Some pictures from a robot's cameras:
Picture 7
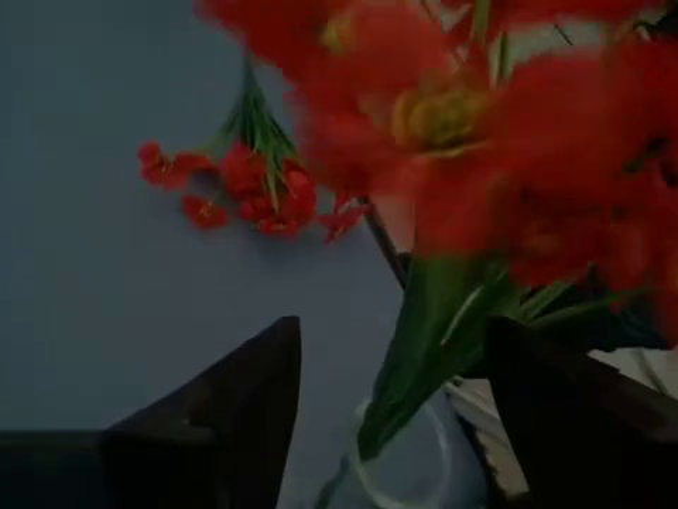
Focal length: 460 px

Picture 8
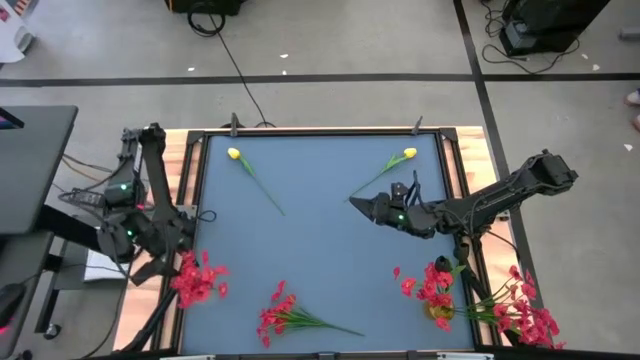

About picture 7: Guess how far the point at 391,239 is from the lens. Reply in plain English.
Roughly 455 mm.
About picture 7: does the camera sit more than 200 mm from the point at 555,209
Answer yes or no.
No
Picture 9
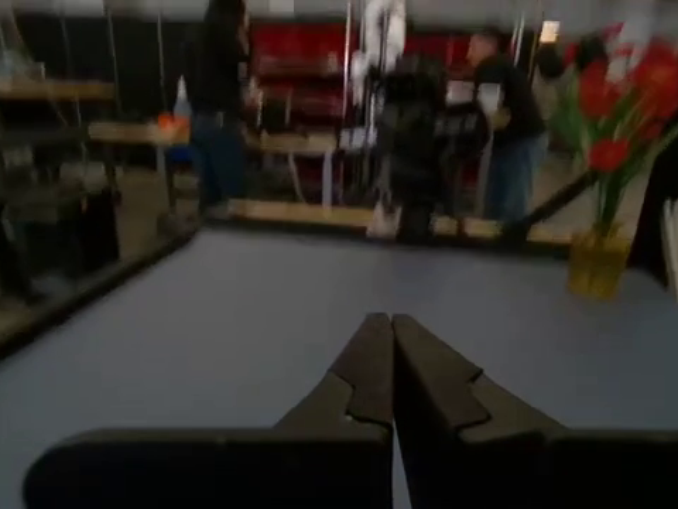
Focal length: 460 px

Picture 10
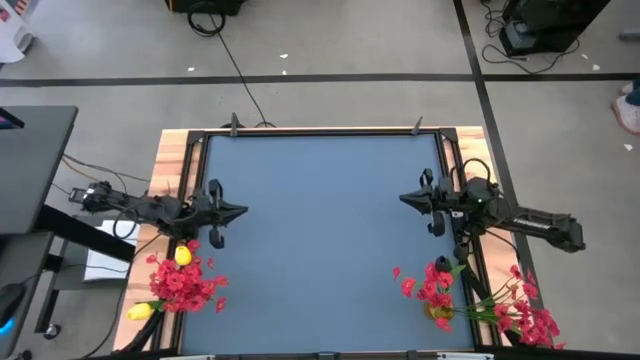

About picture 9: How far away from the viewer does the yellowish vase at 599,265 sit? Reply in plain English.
Looks like 596 mm.
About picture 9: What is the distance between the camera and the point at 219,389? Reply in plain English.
I'd say 398 mm.
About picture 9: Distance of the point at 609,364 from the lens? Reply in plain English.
Roughly 447 mm.
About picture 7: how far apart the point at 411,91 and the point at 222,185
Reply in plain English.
roughly 314 mm
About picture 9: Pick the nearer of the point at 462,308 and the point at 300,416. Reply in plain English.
It's the point at 300,416.
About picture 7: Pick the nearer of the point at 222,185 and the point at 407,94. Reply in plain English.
The point at 407,94 is nearer the lens.
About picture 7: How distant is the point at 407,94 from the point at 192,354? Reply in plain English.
Best guess: 268 mm.
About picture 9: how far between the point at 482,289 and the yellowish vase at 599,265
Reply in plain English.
Best guess: 158 mm.
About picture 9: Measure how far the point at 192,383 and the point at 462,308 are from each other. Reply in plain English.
~321 mm
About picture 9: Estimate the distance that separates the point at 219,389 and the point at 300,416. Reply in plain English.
That's roughly 363 mm.
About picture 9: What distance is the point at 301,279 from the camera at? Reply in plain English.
It's about 624 mm away.
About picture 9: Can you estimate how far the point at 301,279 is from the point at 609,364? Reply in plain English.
Roughly 376 mm.
